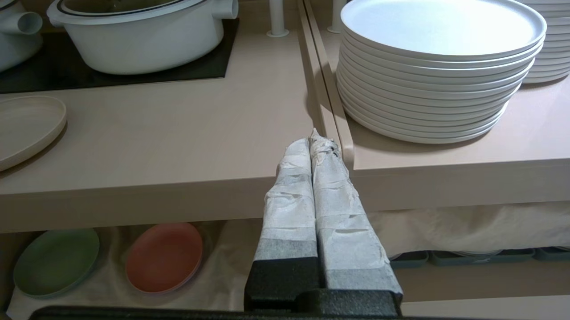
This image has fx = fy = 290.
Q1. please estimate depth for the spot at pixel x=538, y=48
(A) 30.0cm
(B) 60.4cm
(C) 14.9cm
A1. (A) 30.0cm

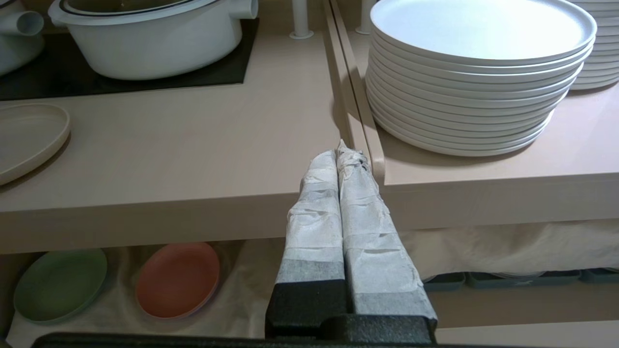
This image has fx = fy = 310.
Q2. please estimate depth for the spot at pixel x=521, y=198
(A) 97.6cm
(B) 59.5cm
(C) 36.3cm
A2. (C) 36.3cm

